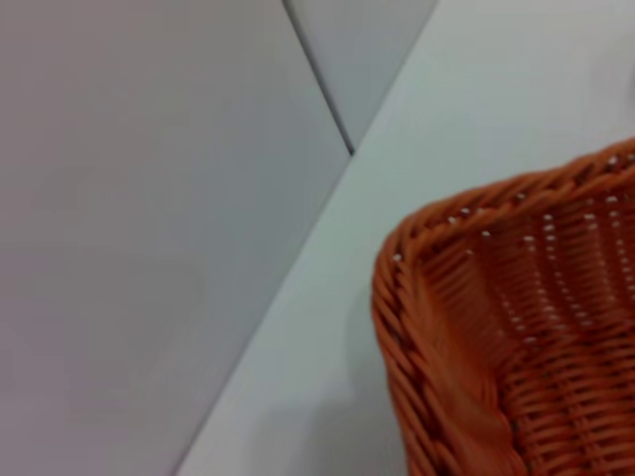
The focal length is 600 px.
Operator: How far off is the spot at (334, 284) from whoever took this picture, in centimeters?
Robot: Around 36.6 cm.
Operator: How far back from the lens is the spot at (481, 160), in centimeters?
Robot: The camera is 37.5 cm from the spot at (481, 160).
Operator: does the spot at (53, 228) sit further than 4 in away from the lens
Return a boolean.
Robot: True
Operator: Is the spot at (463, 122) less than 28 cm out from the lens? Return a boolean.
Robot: False
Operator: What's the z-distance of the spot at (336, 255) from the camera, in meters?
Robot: I'd say 0.377 m.
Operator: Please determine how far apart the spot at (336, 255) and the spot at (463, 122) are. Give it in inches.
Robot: Somewhere around 4.7 in.
